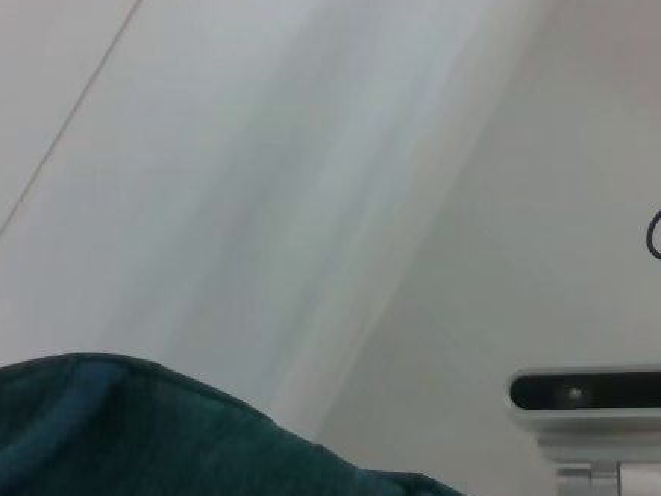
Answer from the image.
the surface at (629, 99) z-depth ... 1.77 m
the surface at (443, 50) distance from viewpoint ... 1.31 m
the surface at (443, 448) depth estimate ... 1.68 m
the surface at (357, 113) range from camera ... 1.11 m
depth reading for the surface at (337, 132) ... 1.08 m
range to the surface at (572, 214) ... 1.75 m
